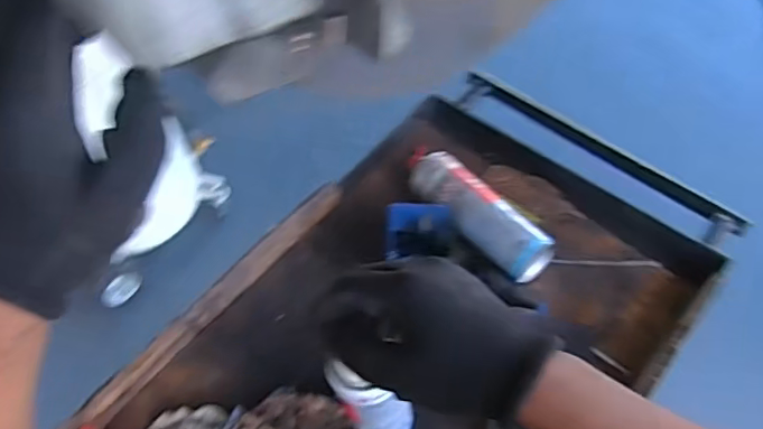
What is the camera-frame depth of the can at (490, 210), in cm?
80.5
